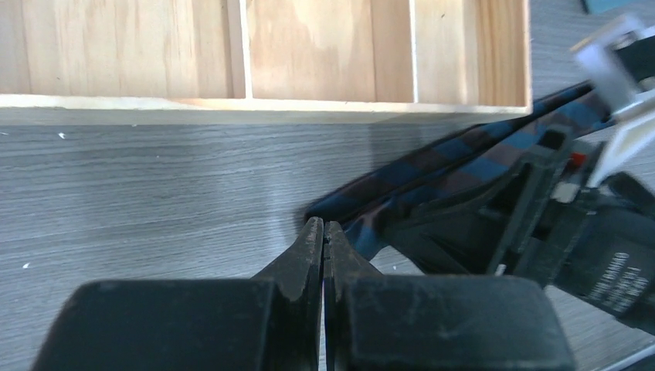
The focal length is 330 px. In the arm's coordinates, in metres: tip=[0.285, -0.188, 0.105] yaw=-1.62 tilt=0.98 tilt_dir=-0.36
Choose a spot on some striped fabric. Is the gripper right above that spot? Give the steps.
Striped fabric: pixel (471, 156)
Going straight down, the gripper lands at: (271, 217)
Gap right in the picture ~ 0.179 m
Gap up in the picture ~ 0.051 m
Picture right, in the arm's axes = (cos(yaw), sin(yaw)) = (cos(-1.62), sin(-1.62)) = (-0.049, -0.999)
Picture up, in the arm's axes = (-sin(yaw), cos(yaw)) = (0.999, -0.049)
Move = gap right * picture right + gap up * picture up = 0.179 * (-0.049, -0.999) + 0.051 * (0.999, -0.049) = (0.042, -0.181) m
Target = tip + move = (0.285, -0.188) + (0.042, -0.181) = (0.327, -0.369) m
Length of the move = sqrt(0.042**2 + (-0.181)**2) = 0.186 m
Lined up (within 0.02 m)? 0.186 >= 0.02, so no
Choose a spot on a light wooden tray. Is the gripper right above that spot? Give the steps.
Light wooden tray: pixel (110, 61)
Going straight down, the gripper lands at: (271, 217)
Gap right in the picture ~ -0.096 m
Gap up in the picture ~ 0.091 m
Picture right, in the arm's axes = (cos(yaw), sin(yaw)) = (cos(-1.62), sin(-1.62)) = (-0.049, -0.999)
Picture up, in the arm's axes = (-sin(yaw), cos(yaw)) = (0.999, -0.049)
Move = gap right * picture right + gap up * picture up = -0.096 * (-0.049, -0.999) + 0.091 * (0.999, -0.049) = (0.096, 0.091) m
Target = tip + move = (0.285, -0.188) + (0.096, 0.091) = (0.381, -0.097) m
Length of the move = sqrt(0.096**2 + 0.091**2) = 0.132 m
Lined up (within 0.02 m)? 0.132 >= 0.02, so no
